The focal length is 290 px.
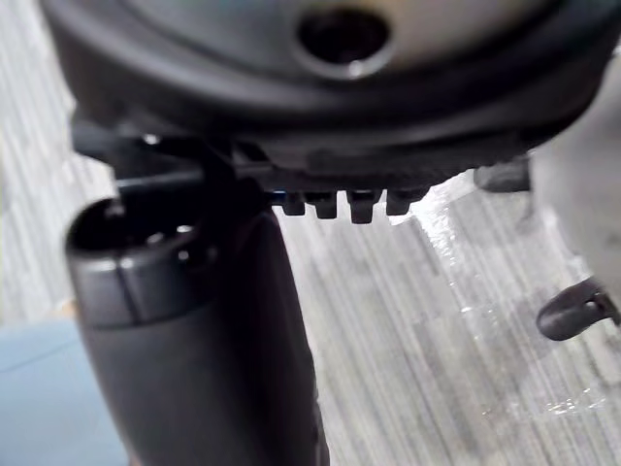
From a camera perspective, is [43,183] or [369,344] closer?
[369,344]

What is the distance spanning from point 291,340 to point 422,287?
1.997 ft

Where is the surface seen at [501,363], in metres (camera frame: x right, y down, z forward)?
(0.376, 0.258, 0.596)

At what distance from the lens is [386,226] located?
2.046ft

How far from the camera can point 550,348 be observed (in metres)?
0.558

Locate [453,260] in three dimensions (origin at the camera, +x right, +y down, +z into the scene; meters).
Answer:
(0.276, 0.047, 0.589)

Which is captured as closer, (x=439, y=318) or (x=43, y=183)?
(x=439, y=318)

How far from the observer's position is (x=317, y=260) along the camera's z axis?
70.1 centimetres

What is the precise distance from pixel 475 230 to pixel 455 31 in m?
0.597

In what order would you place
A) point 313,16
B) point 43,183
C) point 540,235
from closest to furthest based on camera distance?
point 313,16
point 540,235
point 43,183

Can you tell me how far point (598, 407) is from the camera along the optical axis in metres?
0.548

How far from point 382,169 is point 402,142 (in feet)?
0.036

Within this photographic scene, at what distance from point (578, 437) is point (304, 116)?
0.855 metres

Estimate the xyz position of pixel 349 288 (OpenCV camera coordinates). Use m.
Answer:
(0.077, 0.121, 0.685)

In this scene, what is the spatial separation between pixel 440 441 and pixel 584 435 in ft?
0.932

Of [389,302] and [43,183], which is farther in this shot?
[43,183]

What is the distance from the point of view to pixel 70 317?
88.7cm

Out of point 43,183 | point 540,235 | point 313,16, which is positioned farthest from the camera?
point 43,183

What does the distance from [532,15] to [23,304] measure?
1185mm

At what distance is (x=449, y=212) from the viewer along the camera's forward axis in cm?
57.3

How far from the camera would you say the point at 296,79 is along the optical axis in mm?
42

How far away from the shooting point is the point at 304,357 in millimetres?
75

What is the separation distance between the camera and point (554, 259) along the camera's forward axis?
0.527m
